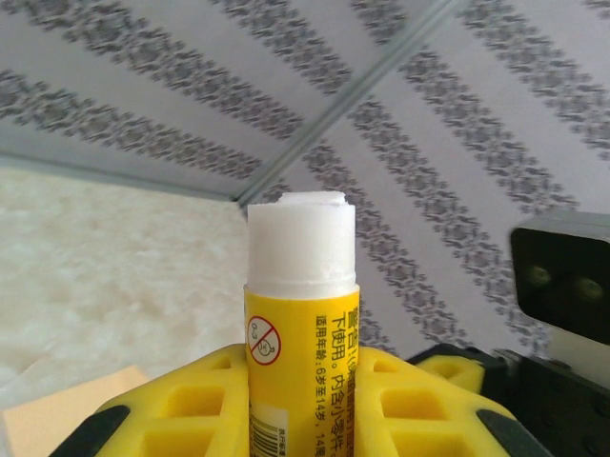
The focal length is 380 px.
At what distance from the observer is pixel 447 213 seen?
695 millimetres

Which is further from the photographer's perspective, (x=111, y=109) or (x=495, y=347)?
(x=495, y=347)

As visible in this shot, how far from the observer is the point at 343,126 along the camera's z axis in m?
0.803

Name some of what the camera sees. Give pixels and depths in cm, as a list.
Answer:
- yellow plastic glue stick [300,287]: 7.2 cm

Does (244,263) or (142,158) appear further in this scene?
(244,263)

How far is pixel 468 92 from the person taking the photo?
0.682 m

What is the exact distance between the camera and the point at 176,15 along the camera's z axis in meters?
0.471

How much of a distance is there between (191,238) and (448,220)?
46.8 cm

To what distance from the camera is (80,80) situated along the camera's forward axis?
47.2 cm

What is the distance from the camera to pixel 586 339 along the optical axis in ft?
0.481

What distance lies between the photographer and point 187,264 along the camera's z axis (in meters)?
0.603

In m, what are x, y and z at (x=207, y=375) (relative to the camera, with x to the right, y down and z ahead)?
(-0.019, 0.029, 0.076)

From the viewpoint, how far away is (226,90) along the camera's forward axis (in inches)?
24.49

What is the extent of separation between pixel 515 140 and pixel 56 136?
2.373ft

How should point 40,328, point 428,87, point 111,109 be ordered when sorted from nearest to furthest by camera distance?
1. point 40,328
2. point 111,109
3. point 428,87

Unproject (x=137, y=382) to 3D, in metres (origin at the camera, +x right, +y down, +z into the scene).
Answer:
(-0.180, 0.169, 0.417)

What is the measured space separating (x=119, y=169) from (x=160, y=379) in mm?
639

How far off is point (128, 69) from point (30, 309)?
1.055 feet
